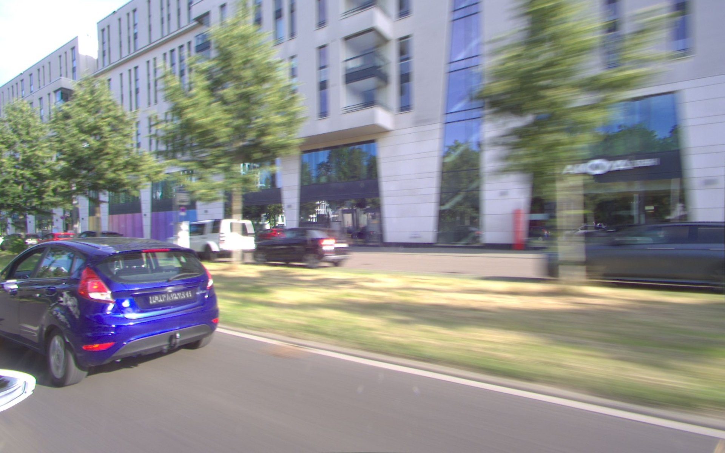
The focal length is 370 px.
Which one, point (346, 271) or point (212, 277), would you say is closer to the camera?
point (212, 277)

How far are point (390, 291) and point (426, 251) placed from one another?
12.3 m

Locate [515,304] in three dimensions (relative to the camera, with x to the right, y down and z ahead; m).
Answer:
(2.84, 1.27, 6.91)

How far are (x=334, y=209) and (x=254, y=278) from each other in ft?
55.1

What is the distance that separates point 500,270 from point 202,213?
2976cm

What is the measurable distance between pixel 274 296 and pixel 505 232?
51.3 ft

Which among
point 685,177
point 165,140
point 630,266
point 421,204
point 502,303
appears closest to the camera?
point 502,303

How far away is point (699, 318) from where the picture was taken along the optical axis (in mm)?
5649

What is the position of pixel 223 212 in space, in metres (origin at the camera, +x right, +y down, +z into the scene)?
(-12.52, -1.78, 33.33)

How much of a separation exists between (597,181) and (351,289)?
15292 mm

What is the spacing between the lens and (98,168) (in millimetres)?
16437

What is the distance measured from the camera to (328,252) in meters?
13.3

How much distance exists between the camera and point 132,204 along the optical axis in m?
41.8

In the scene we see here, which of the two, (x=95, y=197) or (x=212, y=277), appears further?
(x=95, y=197)

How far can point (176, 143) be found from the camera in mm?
11840

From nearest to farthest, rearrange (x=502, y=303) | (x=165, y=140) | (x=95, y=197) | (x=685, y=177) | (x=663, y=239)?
(x=502, y=303)
(x=663, y=239)
(x=165, y=140)
(x=685, y=177)
(x=95, y=197)

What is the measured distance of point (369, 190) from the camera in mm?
25103

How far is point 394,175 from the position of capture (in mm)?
23900

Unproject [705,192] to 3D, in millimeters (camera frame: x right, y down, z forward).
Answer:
(14713, -1701, 15898)

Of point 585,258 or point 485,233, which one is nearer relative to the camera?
point 585,258

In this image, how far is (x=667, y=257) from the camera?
7.89 meters

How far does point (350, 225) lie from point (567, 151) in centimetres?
2417

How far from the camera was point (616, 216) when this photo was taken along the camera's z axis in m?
17.8
